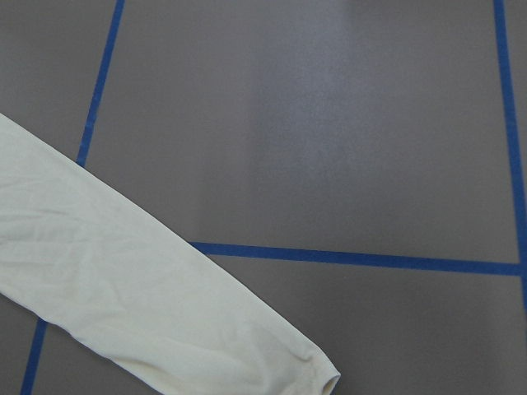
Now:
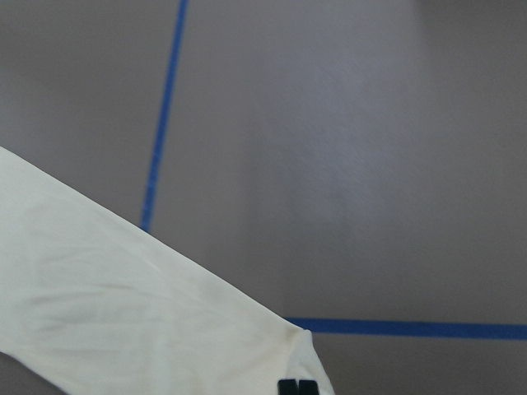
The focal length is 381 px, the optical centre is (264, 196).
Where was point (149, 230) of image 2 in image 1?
[85, 164]
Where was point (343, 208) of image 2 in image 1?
[253, 157]
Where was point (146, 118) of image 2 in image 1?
[89, 63]
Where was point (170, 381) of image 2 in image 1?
[93, 290]
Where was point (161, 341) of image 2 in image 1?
[88, 258]
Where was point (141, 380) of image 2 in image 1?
[68, 288]
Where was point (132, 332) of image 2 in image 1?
[63, 249]
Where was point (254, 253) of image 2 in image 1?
[173, 190]
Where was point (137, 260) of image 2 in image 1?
[71, 190]
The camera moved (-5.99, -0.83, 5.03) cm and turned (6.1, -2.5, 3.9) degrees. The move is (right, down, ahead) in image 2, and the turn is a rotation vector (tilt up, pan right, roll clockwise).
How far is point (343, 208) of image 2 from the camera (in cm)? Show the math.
In image 1: (253, 157)
Lens distortion: small
Without the rotation = (253, 157) rotated by (-6.1, 2.5, -3.9) degrees = (268, 198)
Parallax in x = 268 - 343 = -75 px
Pixels from centre = 268 - 264 = 4 px
Depth = (focal length * move right - pixels from centre * move ahead) / parallax = (381 * (-5.99) - 4 * 5.03) / (-75) = (-2282.19 - 20.12) / (-75) = -2302.31 / (-75) = 30.7 cm
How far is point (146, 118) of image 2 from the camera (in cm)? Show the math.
In image 1: (89, 63)
Lens distortion: small
Without the rotation = (89, 63) rotated by (-6.1, 2.5, -3.9) degrees = (107, 120)
Parallax in x = 107 - 146 = -39 px
Pixels from centre = 107 - 264 = -157 px
Depth = (focal length * move right - pixels from centre * move ahead) / parallax = (381 * (-5.99) - (-157) * 5.03) / (-39) = (-2282.19 - (-789.71)) / (-39) = -1492.48 / (-39) = 38.3 cm
